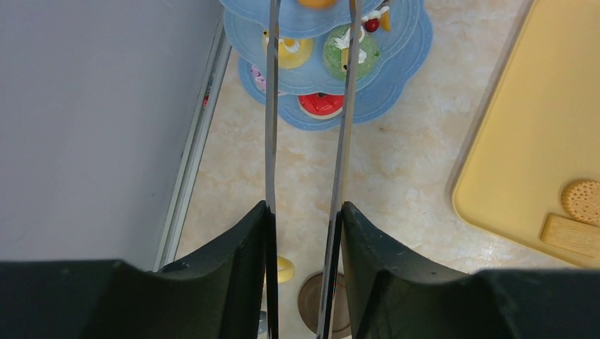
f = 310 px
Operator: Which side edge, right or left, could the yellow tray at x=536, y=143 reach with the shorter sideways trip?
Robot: right
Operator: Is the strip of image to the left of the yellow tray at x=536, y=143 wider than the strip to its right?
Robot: yes
